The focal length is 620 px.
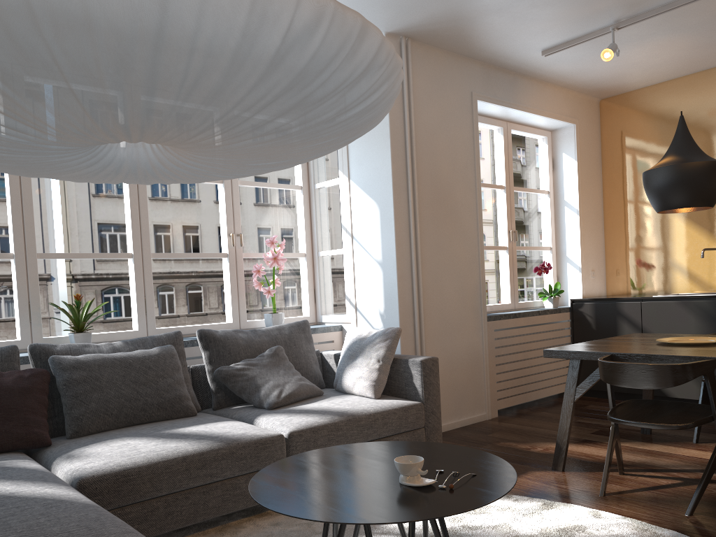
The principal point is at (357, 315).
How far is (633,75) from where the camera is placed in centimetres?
532

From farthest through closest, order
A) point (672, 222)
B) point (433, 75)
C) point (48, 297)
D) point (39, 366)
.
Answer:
point (48, 297) > point (672, 222) > point (433, 75) > point (39, 366)

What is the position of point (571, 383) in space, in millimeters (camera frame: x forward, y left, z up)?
(3427, -1184, -380)

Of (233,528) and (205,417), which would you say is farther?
(205,417)

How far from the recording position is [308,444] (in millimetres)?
3027

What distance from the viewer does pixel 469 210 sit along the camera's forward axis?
15.5 ft

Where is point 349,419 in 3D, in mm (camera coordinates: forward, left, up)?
(3231, 42, -544)

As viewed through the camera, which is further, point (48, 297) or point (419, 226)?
point (48, 297)

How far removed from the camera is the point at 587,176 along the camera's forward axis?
586cm

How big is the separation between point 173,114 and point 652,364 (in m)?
2.31

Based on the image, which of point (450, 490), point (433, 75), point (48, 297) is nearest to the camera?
point (450, 490)

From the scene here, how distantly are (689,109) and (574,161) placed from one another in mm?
1020

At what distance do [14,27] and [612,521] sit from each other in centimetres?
271

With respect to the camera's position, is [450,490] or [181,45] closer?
[181,45]

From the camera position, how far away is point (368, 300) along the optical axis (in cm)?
448

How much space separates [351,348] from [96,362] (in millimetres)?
1455

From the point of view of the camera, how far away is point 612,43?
4185 mm

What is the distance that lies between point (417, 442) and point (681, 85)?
4.74 metres

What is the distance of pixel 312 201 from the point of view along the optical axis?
193 inches

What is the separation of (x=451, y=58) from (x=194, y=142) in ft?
11.8

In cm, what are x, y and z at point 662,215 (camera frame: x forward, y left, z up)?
(563, -277, 90)

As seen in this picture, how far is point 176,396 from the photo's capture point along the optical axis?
3.27m

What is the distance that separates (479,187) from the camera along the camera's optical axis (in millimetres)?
4790
